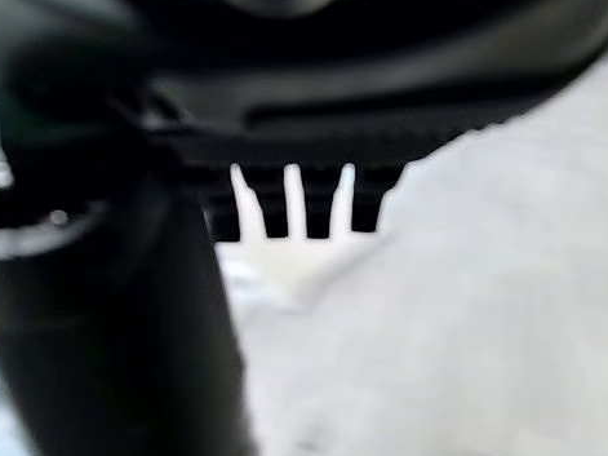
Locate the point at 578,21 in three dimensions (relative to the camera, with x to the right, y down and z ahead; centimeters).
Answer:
(3.6, -2.7, 5.1)

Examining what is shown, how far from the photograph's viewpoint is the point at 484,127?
0.065m

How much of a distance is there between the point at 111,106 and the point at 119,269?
0.024 metres

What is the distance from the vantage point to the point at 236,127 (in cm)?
6.3

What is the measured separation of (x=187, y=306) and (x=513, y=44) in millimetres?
65

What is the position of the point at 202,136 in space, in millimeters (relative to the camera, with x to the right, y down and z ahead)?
(-17, -15, 64)

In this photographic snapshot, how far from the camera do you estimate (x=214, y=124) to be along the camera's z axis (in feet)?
0.205

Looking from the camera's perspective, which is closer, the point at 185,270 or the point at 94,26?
the point at 94,26

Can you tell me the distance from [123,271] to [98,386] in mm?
20

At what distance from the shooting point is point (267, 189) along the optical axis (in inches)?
4.58

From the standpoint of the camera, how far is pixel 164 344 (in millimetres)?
67

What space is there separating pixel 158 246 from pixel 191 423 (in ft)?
0.121

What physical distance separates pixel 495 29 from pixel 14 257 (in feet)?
0.233

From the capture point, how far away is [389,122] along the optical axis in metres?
0.063

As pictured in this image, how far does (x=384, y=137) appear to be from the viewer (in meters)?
0.069

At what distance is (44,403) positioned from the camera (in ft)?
0.207

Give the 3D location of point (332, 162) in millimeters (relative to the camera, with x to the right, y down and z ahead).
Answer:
(6, -14, 81)

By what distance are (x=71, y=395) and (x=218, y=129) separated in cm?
5.0

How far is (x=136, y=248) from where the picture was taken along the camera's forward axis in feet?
0.202
